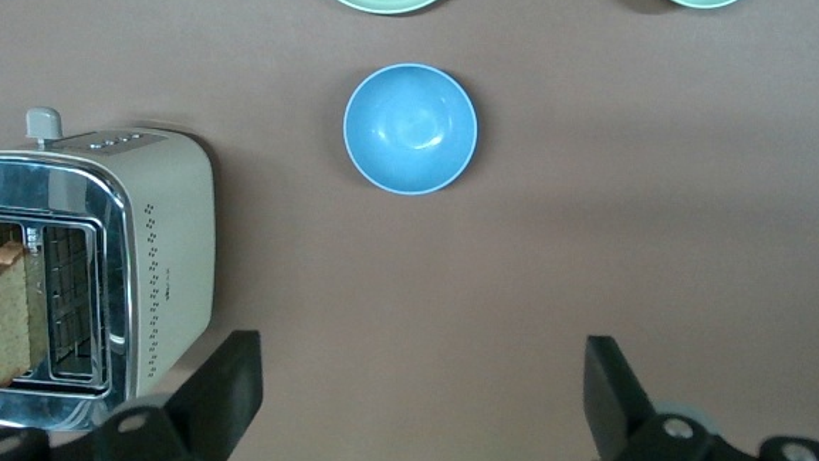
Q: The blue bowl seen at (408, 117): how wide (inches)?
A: 5.3 in.
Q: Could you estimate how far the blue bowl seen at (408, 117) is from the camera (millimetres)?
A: 598 mm.
